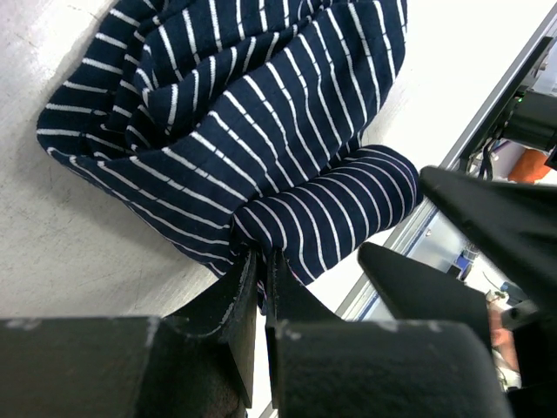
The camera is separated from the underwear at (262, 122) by 4 in.
